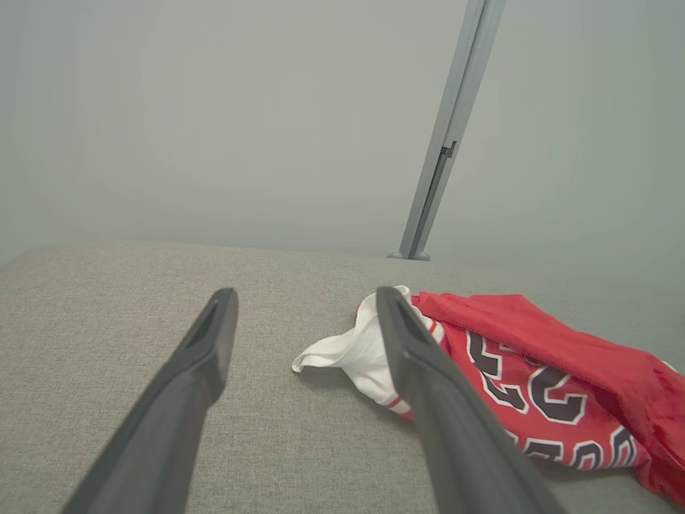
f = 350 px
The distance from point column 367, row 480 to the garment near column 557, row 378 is 6.1 in.
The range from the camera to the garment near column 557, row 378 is 10.2 in.
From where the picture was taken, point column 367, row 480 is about 8.7 in away.
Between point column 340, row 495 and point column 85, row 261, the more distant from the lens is point column 85, row 261.
